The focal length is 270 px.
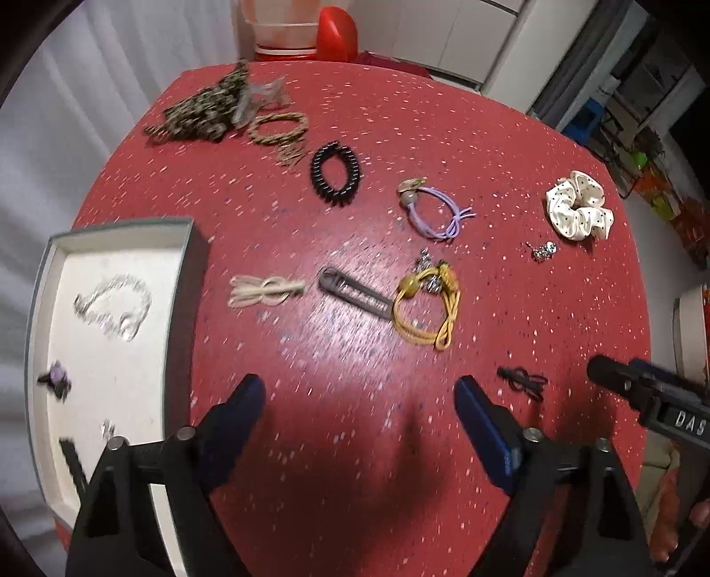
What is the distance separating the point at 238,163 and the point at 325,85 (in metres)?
0.16

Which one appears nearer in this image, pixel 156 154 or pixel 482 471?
pixel 482 471

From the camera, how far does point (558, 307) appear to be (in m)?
0.20

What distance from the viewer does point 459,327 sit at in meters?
0.18

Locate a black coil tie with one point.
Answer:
[335,172]

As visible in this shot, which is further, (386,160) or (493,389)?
(386,160)

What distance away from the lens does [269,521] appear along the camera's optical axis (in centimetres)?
13.6

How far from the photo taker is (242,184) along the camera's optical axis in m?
0.20

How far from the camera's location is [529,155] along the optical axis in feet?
0.84

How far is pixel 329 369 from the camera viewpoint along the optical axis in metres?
0.17

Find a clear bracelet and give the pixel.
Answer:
[113,306]

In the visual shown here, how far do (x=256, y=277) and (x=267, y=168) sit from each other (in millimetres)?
101

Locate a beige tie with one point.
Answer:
[266, 290]

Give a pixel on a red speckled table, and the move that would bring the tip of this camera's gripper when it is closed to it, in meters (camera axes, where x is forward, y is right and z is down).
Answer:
(355, 110), offset (0.109, -0.002, -0.239)

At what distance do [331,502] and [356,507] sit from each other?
0.02m

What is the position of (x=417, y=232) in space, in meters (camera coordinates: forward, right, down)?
(0.202, 0.046, -0.054)

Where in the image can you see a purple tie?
(432, 208)

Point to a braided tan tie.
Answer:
(279, 128)

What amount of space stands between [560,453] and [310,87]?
1.239ft

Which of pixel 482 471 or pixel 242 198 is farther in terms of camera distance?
pixel 242 198

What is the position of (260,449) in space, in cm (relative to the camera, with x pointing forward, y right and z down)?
(15.1, -6.3, 9.4)

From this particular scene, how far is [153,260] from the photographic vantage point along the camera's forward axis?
6.72 inches

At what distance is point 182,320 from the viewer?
0.15 metres
